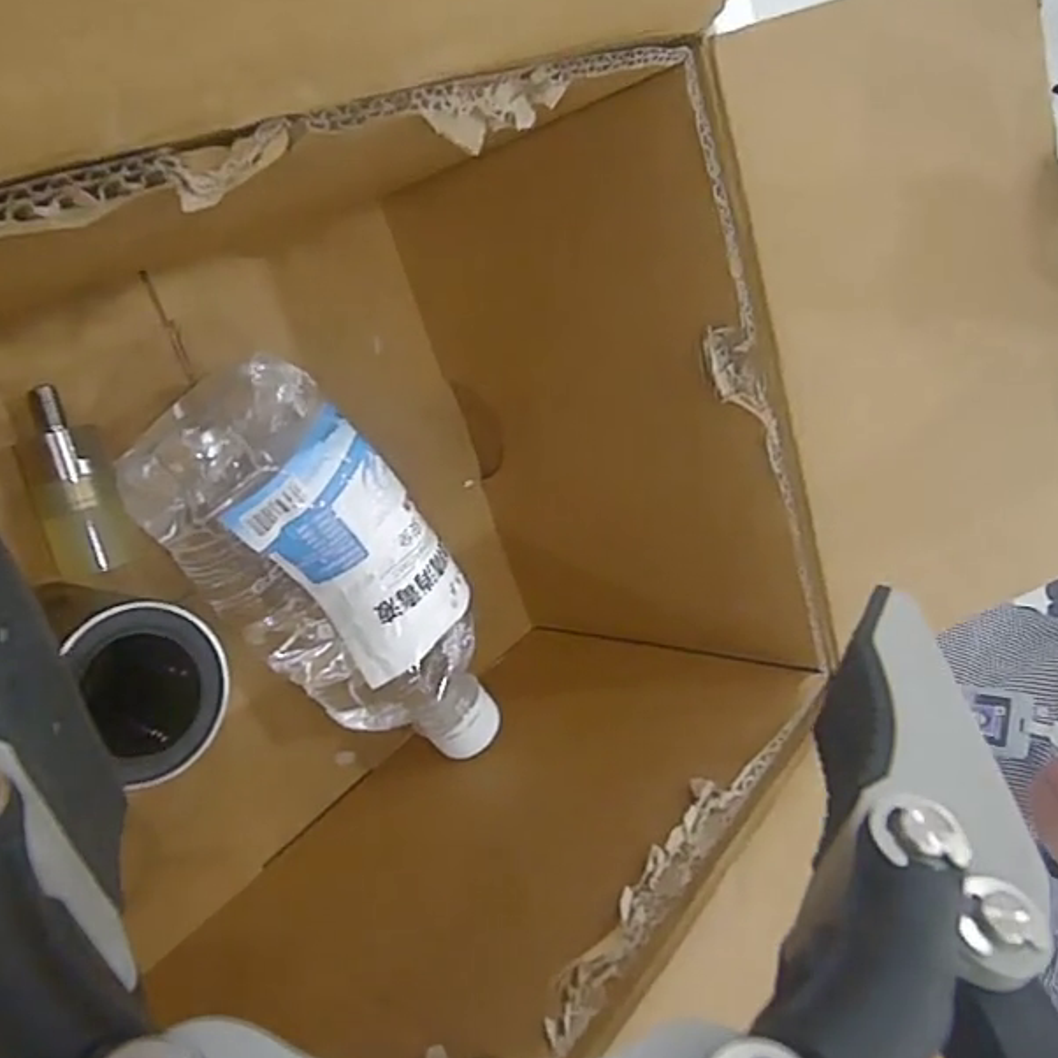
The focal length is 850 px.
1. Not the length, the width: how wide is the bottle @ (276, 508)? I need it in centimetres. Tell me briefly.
I'd estimate 7.8cm.
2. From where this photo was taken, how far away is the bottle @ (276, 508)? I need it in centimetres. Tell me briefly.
I'd estimate 26.4cm.
